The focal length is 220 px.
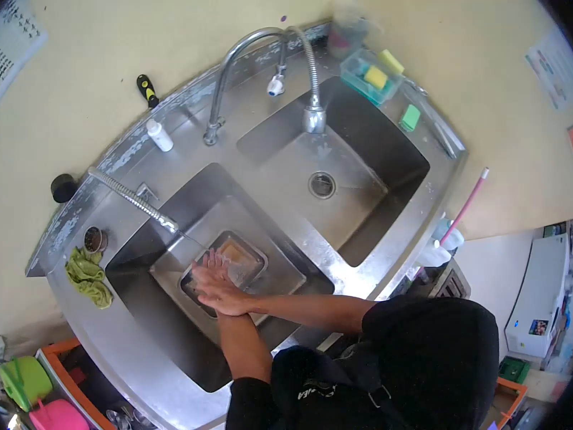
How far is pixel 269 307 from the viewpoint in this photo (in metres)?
0.41

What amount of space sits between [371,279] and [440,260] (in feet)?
2.16

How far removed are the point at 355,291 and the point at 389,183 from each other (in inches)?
19.29

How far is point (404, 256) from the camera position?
0.53 metres

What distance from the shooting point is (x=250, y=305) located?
1.399ft

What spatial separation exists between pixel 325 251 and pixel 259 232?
343 millimetres

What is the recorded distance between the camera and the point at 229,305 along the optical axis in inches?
16.59

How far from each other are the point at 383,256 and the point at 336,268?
0.13 meters

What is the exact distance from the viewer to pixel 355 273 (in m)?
0.52

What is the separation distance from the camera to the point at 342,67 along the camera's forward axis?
1.931 ft

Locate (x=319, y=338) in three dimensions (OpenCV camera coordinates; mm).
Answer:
(83, 300, 474)

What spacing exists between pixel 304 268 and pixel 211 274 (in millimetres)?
367

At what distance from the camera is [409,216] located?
56.2 cm

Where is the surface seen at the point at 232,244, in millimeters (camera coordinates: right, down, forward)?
(-197, 111, 797)

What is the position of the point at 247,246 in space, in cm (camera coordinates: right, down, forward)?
(-14.1, 11.4, 79.6)

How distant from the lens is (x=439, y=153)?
62.5cm

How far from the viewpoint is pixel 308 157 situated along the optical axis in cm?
88.7
